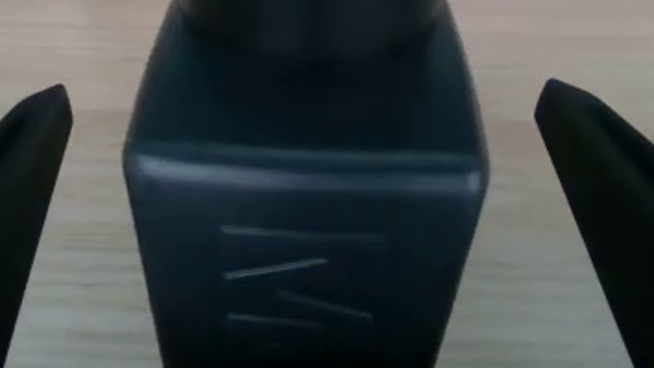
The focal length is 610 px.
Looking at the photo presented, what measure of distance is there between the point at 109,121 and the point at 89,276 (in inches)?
2.84

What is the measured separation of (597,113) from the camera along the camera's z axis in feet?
0.377

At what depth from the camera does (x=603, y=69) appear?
259 millimetres

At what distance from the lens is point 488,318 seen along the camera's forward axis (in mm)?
170

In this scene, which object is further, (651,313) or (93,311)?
(93,311)

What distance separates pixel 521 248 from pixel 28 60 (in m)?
0.208

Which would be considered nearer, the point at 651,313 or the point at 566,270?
the point at 651,313

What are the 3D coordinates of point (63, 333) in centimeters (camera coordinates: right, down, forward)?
(-7.0, 3.9, 15.6)

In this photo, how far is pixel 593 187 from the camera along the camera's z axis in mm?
109

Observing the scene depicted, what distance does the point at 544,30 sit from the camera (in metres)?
0.279

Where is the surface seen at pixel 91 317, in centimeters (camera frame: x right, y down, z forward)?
(-6.4, 3.6, 16.0)

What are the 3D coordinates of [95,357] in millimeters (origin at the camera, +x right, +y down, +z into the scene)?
(-59, 44, 152)

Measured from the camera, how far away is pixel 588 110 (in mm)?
117

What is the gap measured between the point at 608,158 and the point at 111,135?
166 millimetres

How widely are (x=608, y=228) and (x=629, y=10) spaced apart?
0.766 ft

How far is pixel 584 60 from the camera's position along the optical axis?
263 mm

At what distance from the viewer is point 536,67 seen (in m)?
0.258

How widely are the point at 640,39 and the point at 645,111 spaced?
56 millimetres

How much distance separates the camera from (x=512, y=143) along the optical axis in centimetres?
22.2

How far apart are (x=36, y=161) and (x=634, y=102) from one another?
0.731 ft
